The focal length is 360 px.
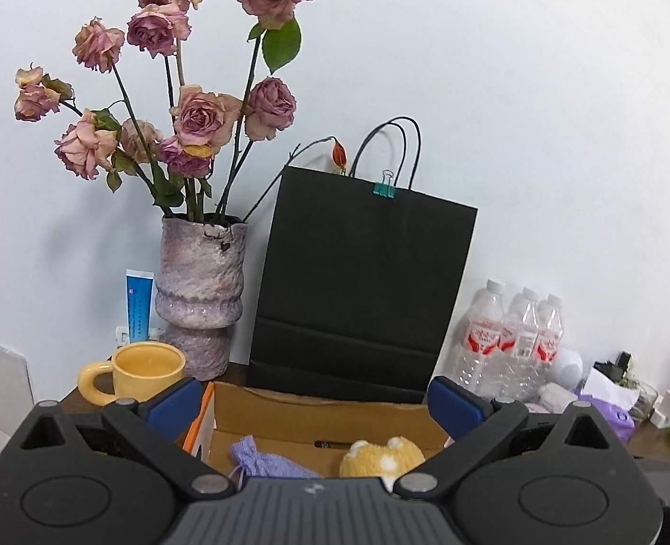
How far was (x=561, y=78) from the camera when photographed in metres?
0.513

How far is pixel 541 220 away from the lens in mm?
567

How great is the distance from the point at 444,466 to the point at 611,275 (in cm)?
77.8

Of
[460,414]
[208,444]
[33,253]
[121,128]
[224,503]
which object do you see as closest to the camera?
[224,503]

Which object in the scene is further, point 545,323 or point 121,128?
point 545,323

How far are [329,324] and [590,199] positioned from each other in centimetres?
56.7

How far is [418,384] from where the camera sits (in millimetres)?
474

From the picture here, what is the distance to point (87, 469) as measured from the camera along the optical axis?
49 mm

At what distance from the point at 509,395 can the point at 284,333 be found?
44.7cm

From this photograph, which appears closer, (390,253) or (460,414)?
(460,414)

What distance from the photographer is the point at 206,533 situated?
0.135 feet

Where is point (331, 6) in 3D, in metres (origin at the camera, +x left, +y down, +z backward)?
(-0.001, -0.457, -0.486)

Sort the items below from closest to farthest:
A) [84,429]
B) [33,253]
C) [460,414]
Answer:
[84,429] < [460,414] < [33,253]

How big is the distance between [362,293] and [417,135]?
0.279 m

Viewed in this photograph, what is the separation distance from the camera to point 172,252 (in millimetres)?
438

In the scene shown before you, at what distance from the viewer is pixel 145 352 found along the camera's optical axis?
0.413 metres

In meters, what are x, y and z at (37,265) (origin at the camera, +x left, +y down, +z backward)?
(0.621, -0.025, -0.555)

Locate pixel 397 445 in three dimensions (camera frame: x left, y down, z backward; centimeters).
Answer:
(-7.2, 18.9, -35.6)

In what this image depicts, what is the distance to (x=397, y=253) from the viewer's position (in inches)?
17.41

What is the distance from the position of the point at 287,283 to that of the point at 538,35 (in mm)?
668

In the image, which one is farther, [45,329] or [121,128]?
[45,329]

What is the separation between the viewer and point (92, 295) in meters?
0.572

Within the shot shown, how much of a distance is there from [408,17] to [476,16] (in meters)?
0.135
